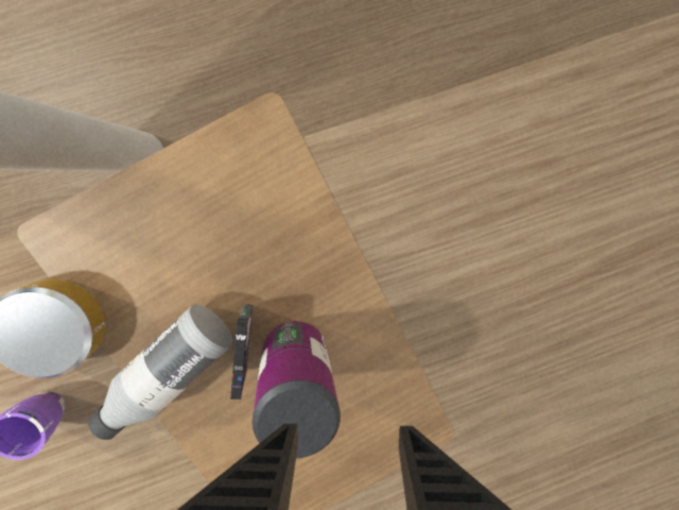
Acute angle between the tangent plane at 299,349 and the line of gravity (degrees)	0
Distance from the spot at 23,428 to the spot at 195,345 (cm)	20
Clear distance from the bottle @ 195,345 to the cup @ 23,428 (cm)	3
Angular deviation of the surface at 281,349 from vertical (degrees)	0
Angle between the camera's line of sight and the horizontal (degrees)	76
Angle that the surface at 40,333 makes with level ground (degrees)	0
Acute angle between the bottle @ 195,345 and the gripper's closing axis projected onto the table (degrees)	42
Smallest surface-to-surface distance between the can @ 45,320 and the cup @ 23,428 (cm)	3
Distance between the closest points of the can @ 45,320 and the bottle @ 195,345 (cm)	3
